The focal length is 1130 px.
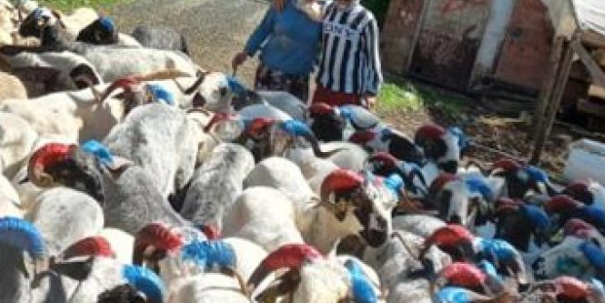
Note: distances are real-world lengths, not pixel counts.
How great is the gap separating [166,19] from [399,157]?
1304cm

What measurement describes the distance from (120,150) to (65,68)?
2.38m

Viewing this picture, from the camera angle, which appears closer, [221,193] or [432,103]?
[221,193]

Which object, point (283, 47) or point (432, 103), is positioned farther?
point (432, 103)

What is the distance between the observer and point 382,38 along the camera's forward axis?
24.1 m

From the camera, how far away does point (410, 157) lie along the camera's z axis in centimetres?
955

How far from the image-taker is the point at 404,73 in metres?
23.1

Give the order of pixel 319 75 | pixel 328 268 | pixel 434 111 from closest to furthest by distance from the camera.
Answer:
pixel 328 268 < pixel 319 75 < pixel 434 111

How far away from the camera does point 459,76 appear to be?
23263 mm

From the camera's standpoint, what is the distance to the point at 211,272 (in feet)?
17.6

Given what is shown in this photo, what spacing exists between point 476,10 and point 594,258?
15943 millimetres

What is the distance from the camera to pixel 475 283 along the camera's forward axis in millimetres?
6029

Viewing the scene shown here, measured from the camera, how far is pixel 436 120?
18.2 metres

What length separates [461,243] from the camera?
682cm

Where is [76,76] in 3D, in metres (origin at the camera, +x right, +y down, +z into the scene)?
(-1.91, -0.64, 9.52)

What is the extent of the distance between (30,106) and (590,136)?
1337cm

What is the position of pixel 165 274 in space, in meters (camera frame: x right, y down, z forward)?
(-0.66, 0.59, 5.41)

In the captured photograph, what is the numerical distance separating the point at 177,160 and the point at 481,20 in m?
15.8

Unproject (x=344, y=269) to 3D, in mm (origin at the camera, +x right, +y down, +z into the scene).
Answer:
(205, 580, 5617)

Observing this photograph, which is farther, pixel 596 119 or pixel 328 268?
pixel 596 119

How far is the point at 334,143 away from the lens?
903cm

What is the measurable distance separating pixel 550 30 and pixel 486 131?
550cm

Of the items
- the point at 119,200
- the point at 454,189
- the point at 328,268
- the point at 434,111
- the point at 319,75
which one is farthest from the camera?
the point at 434,111
